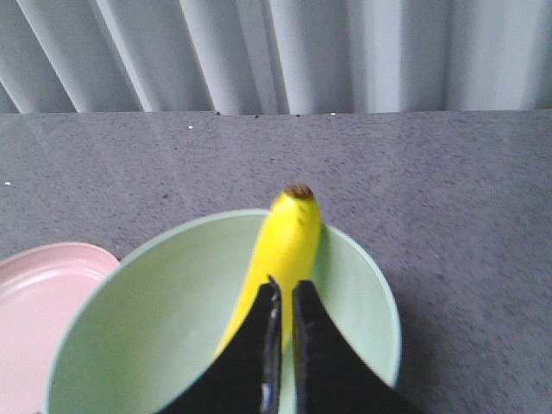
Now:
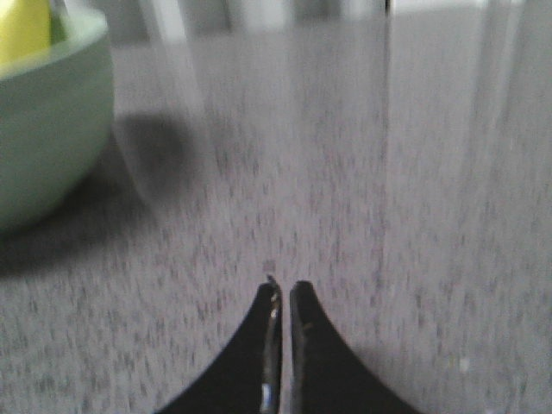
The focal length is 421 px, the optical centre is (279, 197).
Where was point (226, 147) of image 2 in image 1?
[477, 392]
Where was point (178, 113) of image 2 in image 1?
[410, 291]
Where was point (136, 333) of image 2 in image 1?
out of view
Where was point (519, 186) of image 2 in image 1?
out of view
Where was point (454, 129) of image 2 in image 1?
out of view
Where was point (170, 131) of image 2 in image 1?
[405, 328]
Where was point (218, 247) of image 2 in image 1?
out of view
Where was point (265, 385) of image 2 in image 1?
on the gripper
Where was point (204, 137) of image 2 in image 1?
[448, 357]
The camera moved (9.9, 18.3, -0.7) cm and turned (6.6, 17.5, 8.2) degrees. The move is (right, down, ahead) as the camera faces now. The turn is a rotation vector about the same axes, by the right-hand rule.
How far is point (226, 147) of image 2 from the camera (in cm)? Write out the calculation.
In image 1: (477, 392)
Lens distortion: small
Corrected for the turn = (477, 392) rotated by (-6.6, -17.5, -8.2) degrees = (370, 410)
Parallax in y = 410 − 147 = 263 px
Pixels from centre = 410 − 197 = 213 px
Depth = (focal length × move down − pixels from centre × move ahead) / parallax = (421 × 18.3 − 213 × (-0.7)) / 263 = (7704.3 − (-149.1)) / 263 = 7853.4 / 263 = 29.9 cm
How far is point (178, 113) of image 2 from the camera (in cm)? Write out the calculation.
In image 1: (410, 291)
Lens distortion: small
Corrected for the turn = (410, 291) rotated by (-6.6, -17.5, -8.2) degrees = (295, 327)
Parallax in y = 327 − 113 = 214 px
Pixels from centre = 327 − 197 = 130 px
Depth = (focal length × move down − pixels from centre × move ahead) / parallax = (421 × 18.3 − 130 × (-0.7)) / 214 = (7704.3 − (-91)) / 214 = 7795.3 / 214 = 36.4 cm
